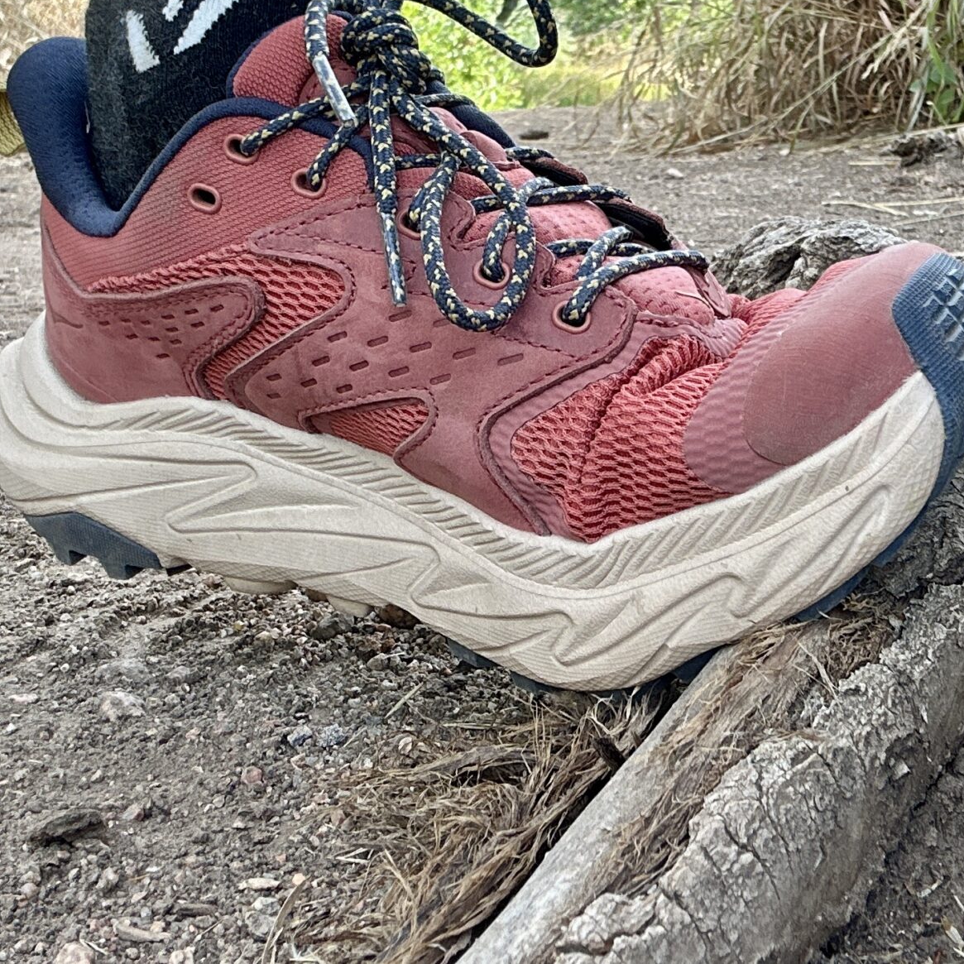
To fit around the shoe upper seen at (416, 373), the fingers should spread 0.10 m.
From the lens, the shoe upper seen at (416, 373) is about 0.55 m away.
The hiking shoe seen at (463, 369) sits 0.54 m from the camera.
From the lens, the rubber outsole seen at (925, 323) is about 0.50 m away.
